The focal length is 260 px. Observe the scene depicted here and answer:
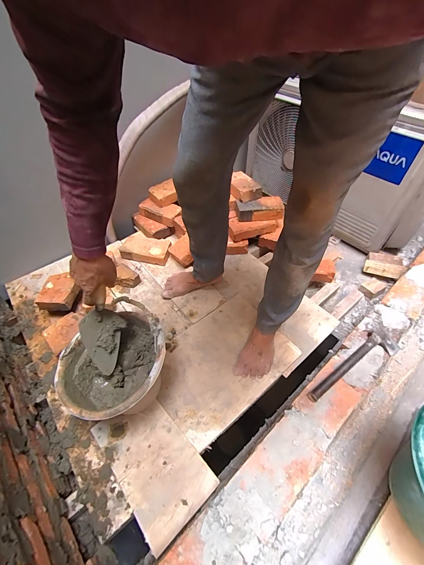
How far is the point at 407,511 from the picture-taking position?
424 mm

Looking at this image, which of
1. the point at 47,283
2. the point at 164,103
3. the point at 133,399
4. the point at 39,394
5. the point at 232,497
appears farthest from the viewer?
the point at 164,103

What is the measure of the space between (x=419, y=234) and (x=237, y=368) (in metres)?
1.123

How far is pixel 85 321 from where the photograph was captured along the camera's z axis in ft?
1.870

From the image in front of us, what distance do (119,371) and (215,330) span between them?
32.3cm

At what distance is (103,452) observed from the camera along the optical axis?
610mm

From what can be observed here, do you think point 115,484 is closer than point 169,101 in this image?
Yes

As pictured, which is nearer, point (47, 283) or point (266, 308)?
point (266, 308)

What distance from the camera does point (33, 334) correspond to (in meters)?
0.793

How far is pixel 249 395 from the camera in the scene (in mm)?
708

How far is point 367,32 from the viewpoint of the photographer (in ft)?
0.736

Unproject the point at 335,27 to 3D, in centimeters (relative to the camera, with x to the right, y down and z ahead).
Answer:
(10.9, -22.4, 22.4)

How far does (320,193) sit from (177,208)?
0.745 m

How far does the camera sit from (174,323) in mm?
856

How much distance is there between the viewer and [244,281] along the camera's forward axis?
98.7 cm

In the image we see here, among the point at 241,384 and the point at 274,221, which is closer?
the point at 241,384

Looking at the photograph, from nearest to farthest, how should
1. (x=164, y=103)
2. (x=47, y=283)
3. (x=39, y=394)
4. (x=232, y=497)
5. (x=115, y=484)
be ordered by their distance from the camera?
(x=232, y=497)
(x=115, y=484)
(x=39, y=394)
(x=47, y=283)
(x=164, y=103)

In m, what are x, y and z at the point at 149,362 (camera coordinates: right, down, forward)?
(-0.165, 0.211, 0.669)

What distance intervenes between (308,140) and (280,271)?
11.02 inches

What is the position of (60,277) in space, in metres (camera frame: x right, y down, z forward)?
(-0.499, -0.017, 0.843)

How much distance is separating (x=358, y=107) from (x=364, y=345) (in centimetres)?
51.4

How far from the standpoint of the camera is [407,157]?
833 millimetres

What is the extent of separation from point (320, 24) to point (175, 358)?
2.415ft
